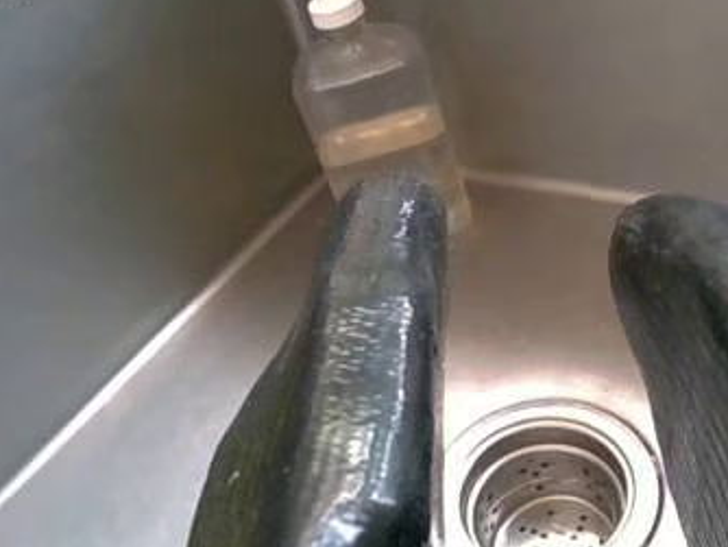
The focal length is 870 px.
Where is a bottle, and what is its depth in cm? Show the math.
Pixel: (360, 83)
Edges: (309, 128), (434, 91)
Span in pixels = sqrt((434 - 309)^2 + (128 - 91)^2) = 130 px
Actual span ≈ 7.4 cm
Depth = focal length * actual span / span in pixels = 870 * 7.4 / 130 = 49.5 cm
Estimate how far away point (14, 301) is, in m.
0.44
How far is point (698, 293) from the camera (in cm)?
7.4
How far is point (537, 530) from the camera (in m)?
0.39
